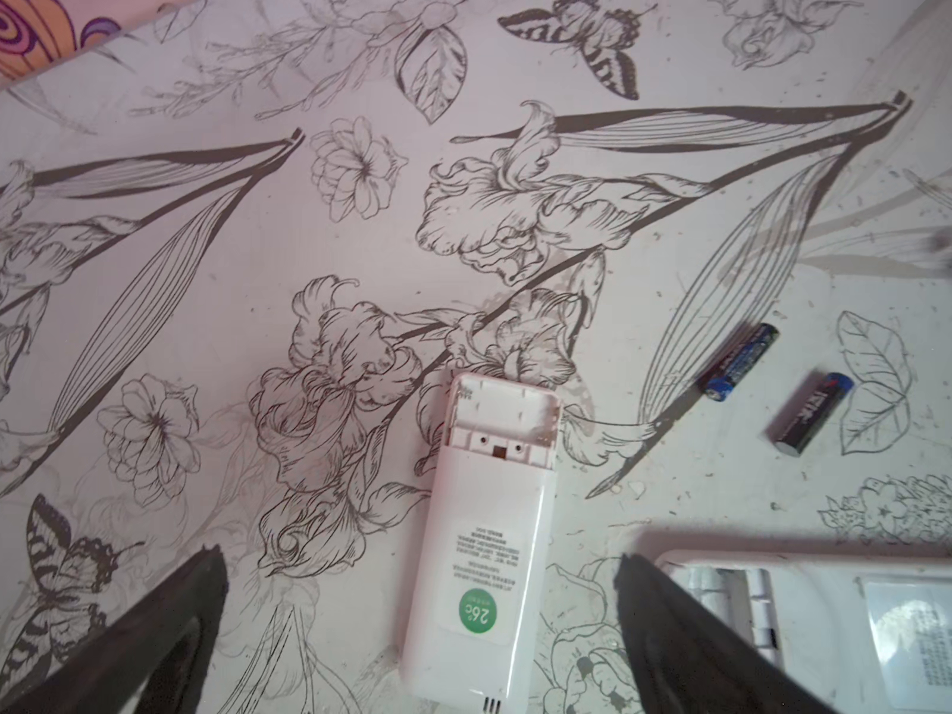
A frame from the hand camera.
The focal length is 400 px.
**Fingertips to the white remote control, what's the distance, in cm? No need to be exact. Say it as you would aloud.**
nine centimetres

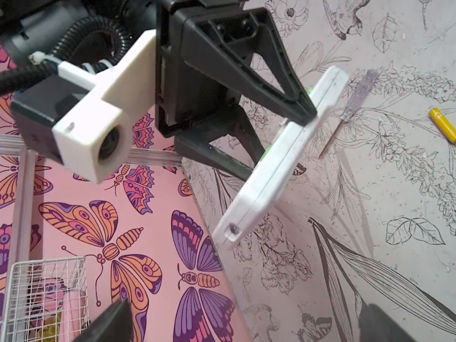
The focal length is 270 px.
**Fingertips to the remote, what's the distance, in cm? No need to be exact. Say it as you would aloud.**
seven centimetres

